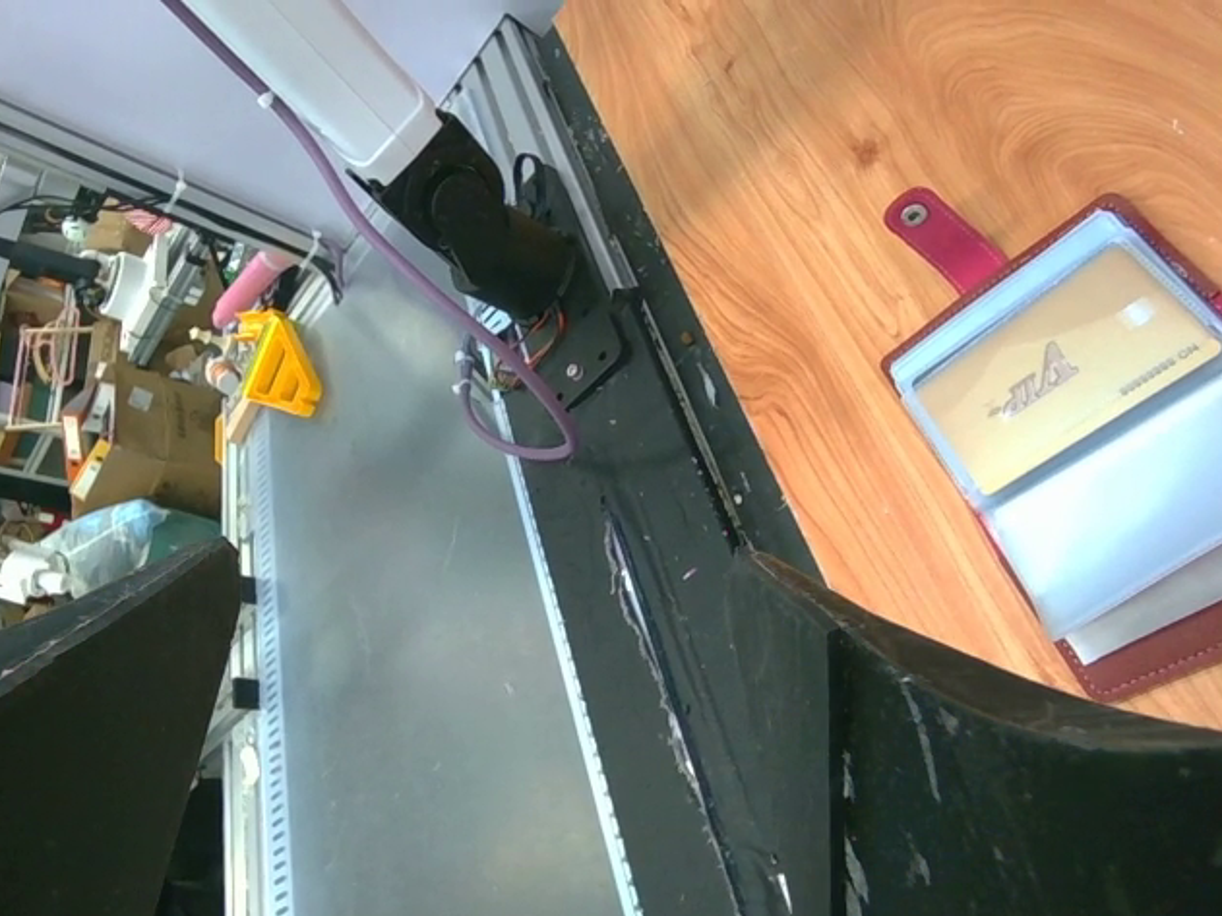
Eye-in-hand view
- the gold card at [1104, 339]_width: 0.052 metres
